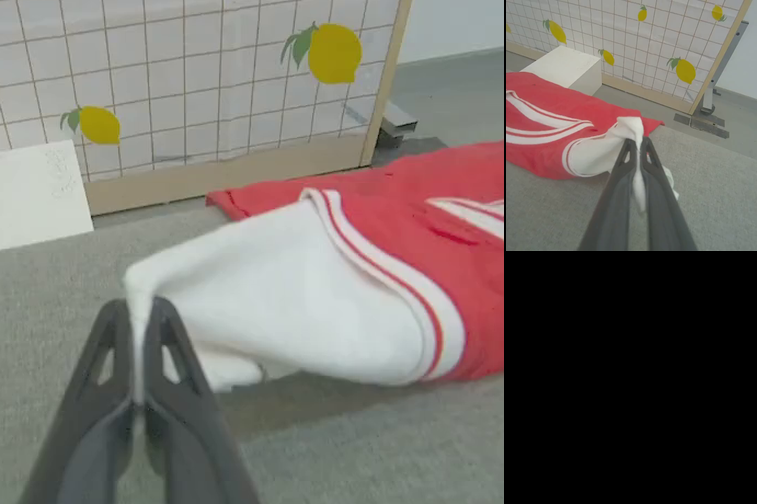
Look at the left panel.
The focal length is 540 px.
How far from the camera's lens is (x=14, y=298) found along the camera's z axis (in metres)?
0.215

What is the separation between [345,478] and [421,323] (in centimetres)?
5.1

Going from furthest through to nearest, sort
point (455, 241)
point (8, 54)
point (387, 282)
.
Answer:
point (8, 54), point (455, 241), point (387, 282)

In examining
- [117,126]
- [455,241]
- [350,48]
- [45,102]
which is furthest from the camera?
[350,48]

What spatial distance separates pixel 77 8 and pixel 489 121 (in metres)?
0.807

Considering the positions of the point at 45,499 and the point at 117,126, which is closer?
the point at 45,499

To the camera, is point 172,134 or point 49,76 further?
point 172,134

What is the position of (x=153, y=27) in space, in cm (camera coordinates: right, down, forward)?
(-12.1, -28.1, 66.6)

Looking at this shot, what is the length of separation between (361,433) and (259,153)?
0.716 metres

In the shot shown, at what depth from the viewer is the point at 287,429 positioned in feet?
0.572

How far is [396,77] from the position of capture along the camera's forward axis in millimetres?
1101

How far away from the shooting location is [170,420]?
0.244 ft

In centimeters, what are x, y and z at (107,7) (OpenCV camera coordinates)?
(-16.9, -29.4, 62.7)

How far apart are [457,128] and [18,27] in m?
0.810

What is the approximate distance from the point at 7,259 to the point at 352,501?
0.182 metres

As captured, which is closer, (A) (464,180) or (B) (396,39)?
(A) (464,180)

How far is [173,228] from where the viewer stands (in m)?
0.271

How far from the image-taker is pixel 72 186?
0.641 metres

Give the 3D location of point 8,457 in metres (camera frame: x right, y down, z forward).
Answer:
(-0.077, 0.066, 0.156)

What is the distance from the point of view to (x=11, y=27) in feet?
1.944

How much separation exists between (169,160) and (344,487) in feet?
2.267

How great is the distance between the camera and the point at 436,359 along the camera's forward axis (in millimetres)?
175

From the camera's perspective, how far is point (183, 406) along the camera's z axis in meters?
0.076
